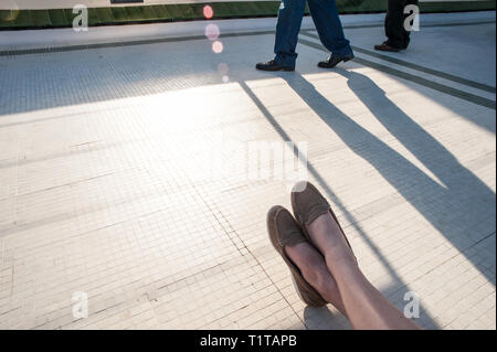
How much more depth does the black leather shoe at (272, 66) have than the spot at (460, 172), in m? 1.11 meters
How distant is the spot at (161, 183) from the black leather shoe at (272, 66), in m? 1.55 meters
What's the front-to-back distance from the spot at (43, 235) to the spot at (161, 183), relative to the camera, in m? 0.25 meters
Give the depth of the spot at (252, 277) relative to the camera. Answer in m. 1.17 meters
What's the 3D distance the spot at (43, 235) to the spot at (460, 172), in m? 1.65 meters
